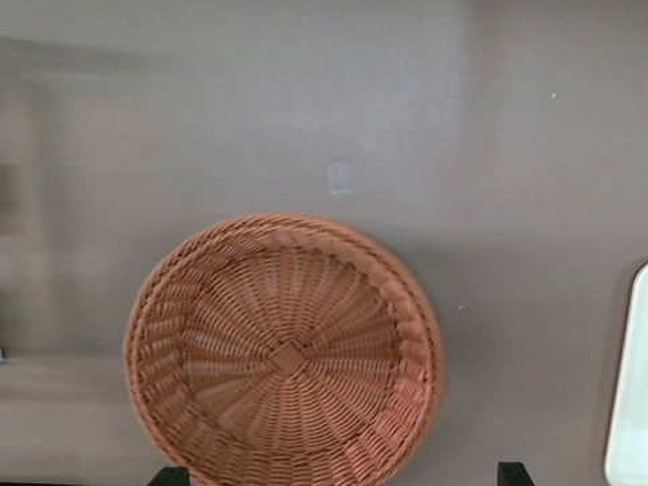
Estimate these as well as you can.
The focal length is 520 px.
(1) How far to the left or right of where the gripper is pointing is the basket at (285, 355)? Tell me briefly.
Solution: 8.0 centimetres left, more or less.
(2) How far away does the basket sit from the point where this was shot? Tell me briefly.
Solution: The basket sits about 51.8 centimetres away.
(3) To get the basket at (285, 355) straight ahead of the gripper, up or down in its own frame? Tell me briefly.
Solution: Shift down.
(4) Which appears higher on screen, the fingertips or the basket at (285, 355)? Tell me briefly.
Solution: The basket at (285, 355) is higher in the photo.
